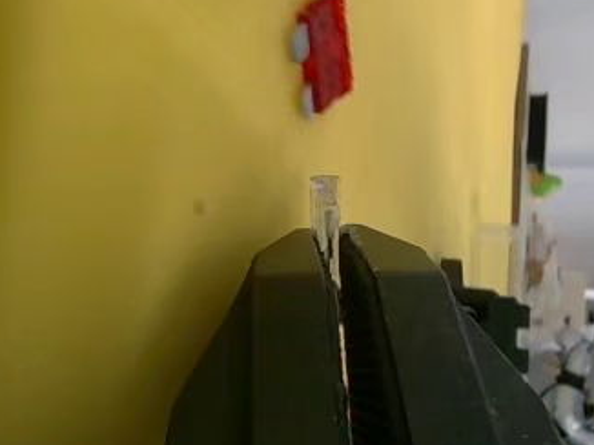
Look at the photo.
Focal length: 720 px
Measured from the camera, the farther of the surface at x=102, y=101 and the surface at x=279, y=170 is the surface at x=279, y=170.
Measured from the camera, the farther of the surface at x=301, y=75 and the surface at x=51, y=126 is the surface at x=301, y=75.
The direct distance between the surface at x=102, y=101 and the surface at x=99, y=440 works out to three centimetres.
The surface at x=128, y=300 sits seven centimetres from the camera.
